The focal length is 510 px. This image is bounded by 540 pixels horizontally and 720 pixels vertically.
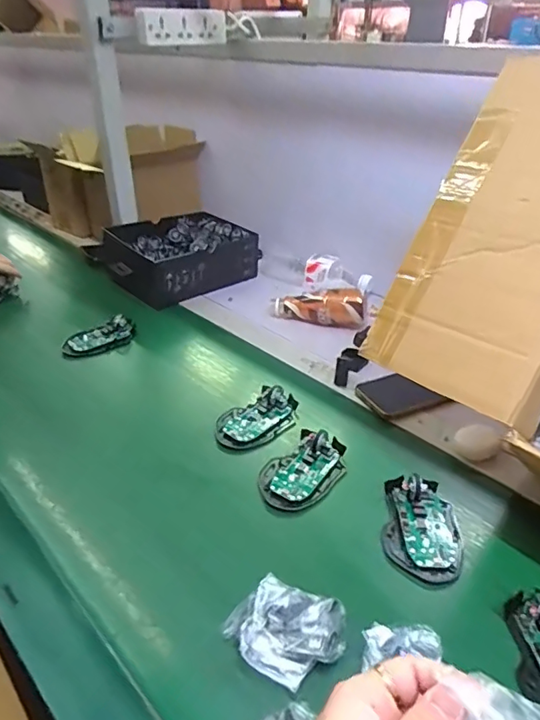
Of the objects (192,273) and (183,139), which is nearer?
(192,273)

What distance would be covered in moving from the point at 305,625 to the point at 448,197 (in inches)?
16.67

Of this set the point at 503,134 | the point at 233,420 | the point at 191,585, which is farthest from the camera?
the point at 191,585

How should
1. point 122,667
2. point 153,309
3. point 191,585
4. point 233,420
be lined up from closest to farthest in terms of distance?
point 122,667
point 233,420
point 153,309
point 191,585

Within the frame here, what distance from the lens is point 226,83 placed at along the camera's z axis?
100.3 cm

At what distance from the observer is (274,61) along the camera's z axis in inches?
39.70

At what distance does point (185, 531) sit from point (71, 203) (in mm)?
703

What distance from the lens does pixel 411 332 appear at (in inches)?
19.99

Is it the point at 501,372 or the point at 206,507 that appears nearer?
the point at 501,372

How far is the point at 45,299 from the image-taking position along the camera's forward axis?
983mm

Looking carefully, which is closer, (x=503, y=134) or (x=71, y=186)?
(x=503, y=134)

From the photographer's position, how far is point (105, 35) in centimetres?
77.0

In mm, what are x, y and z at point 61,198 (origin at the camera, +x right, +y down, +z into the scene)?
(-437, -339, 1072)

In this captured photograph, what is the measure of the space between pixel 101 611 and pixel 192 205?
34.35 inches

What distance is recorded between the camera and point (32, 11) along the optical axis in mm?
1528

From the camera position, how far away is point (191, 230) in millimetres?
988

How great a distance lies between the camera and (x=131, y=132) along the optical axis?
35.49 inches

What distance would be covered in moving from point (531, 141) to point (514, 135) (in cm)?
2.0

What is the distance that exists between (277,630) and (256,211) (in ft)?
3.278

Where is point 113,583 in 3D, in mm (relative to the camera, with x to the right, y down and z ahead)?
(-140, 201, 459)

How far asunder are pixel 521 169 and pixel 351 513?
694 mm

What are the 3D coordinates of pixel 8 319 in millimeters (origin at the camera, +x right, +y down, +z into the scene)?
(-471, -74, 920)

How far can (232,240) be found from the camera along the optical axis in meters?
0.936
